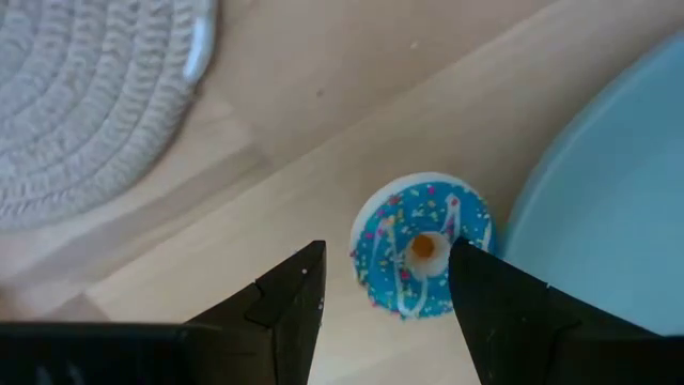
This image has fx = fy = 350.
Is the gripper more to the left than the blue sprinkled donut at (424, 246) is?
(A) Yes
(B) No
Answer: (A) Yes
